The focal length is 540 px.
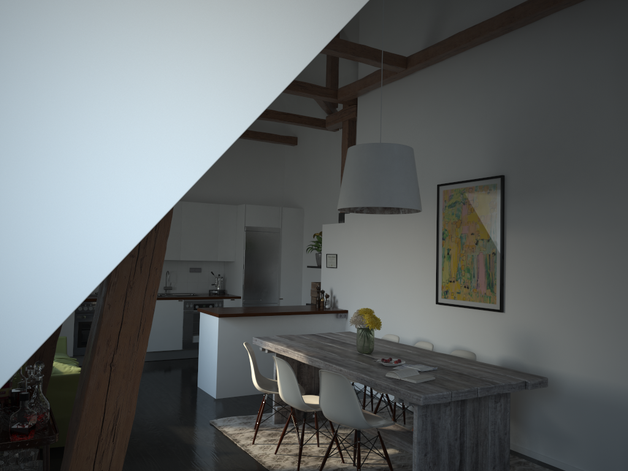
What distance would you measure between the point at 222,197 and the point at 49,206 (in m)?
8.20

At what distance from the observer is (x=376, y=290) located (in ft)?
20.4

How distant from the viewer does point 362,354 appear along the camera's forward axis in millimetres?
4410

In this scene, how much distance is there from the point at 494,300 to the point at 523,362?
56 centimetres

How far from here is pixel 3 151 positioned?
1010 mm

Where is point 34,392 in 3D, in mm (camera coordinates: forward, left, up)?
(2694, 1387, -779)

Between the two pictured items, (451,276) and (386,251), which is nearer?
(451,276)

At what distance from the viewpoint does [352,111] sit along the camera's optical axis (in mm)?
6842

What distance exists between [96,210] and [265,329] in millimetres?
5222

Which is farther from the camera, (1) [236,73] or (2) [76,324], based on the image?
(2) [76,324]

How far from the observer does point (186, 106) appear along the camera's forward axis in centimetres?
119

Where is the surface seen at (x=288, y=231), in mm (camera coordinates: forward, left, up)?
(8935, 418, 65)

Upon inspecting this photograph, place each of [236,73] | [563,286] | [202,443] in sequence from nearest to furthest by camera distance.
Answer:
[236,73]
[563,286]
[202,443]

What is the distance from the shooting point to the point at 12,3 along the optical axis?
3.35 ft

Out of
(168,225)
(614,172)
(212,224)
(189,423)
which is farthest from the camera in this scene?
(212,224)

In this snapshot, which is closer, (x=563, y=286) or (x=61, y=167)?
(x=61, y=167)

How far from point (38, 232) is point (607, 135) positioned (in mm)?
3985

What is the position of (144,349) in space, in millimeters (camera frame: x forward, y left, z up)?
(1665, 519, -348)

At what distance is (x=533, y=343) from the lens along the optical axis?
439 cm

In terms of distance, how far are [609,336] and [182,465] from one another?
10.5ft

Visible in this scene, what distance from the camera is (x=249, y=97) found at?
49.7 inches

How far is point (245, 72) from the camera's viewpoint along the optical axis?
49.6 inches

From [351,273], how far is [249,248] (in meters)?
2.38
